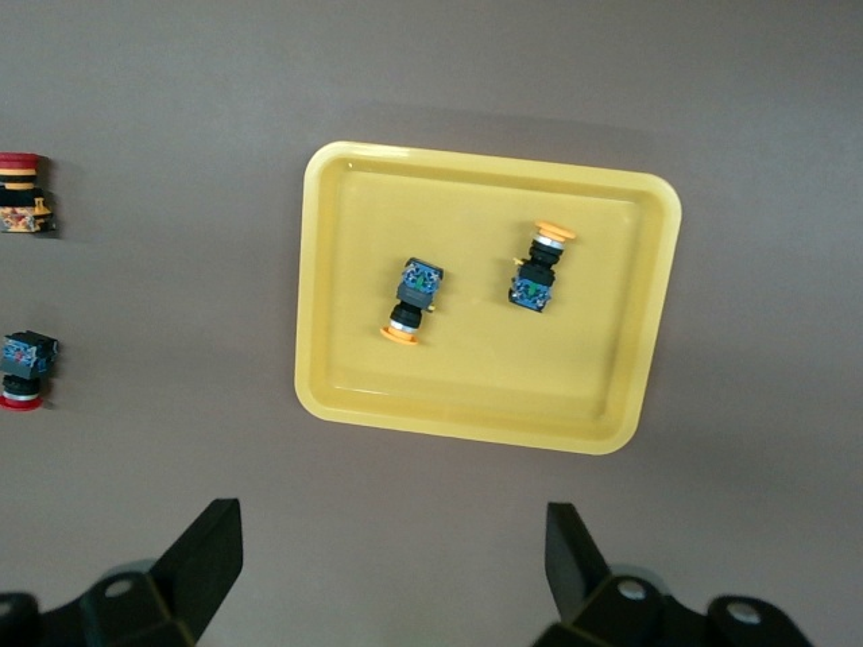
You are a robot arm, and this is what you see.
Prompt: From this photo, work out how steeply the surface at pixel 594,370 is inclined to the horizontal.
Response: around 1 deg

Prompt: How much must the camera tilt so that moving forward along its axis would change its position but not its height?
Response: around 76 deg

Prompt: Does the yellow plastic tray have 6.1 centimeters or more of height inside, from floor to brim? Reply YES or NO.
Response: NO

